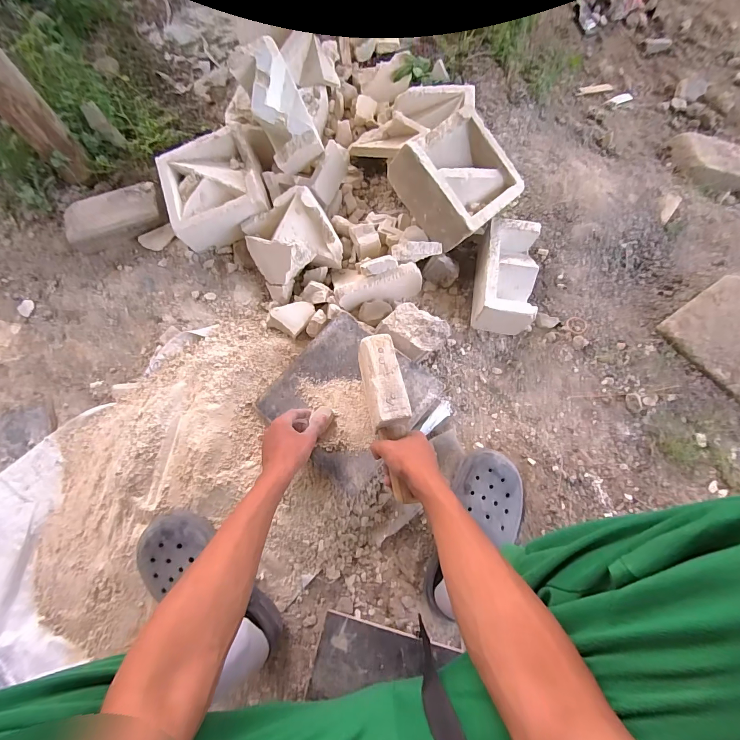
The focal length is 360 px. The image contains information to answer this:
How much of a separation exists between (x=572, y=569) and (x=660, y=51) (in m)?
1.703

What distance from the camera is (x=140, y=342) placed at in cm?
76.6

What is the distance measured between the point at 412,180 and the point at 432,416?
1.453ft

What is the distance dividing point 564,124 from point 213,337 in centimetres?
104.2

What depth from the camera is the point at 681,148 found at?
3.273ft

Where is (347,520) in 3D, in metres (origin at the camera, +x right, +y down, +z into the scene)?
(-0.038, 0.255, 0.618)

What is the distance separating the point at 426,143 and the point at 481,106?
0.347 meters

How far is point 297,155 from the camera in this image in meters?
0.725

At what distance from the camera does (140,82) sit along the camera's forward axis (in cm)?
97.6

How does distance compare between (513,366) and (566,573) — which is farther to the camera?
(513,366)

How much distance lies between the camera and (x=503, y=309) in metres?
0.659

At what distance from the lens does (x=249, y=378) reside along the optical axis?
2.196 feet

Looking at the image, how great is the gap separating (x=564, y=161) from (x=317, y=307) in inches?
26.66

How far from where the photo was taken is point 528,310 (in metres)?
0.652

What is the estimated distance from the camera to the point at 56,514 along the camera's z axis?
2.113 ft

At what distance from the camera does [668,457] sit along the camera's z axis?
63.7 cm

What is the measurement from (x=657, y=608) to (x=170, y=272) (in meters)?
0.941

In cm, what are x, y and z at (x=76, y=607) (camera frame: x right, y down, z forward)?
(-47.9, 38.7, 59.2)

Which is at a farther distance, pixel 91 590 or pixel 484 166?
pixel 484 166

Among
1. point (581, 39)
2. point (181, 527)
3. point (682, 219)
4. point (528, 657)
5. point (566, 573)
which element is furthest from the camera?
point (581, 39)

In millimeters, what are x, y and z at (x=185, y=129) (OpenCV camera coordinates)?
(-469, -613, 925)

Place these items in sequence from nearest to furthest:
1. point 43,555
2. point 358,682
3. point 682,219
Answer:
point 358,682
point 43,555
point 682,219
